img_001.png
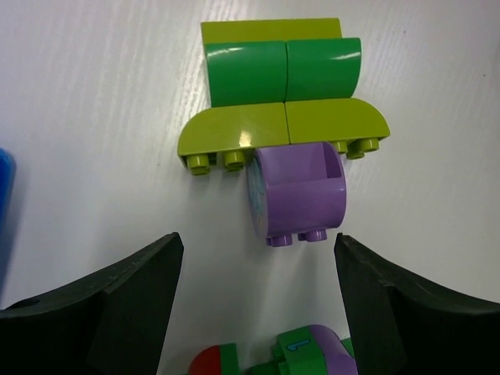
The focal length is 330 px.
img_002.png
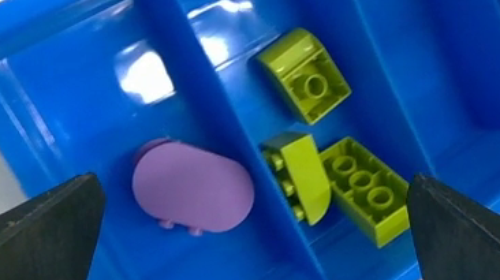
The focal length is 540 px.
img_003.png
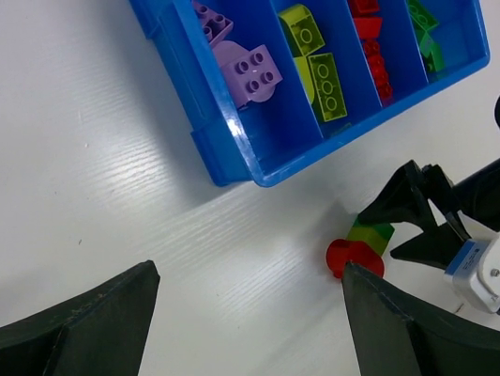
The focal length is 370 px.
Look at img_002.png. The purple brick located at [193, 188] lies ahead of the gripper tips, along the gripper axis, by 0.066 meters.
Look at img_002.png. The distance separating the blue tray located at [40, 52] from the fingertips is 0.171 meters.
